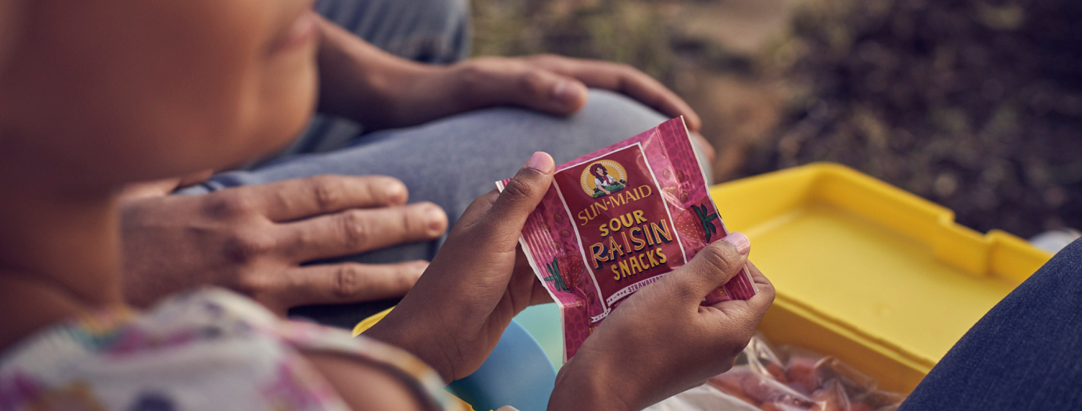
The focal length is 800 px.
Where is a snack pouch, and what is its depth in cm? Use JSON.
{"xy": [622, 226], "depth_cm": 34.5}
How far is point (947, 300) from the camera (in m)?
0.47
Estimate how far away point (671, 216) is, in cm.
34.3
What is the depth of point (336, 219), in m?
0.40
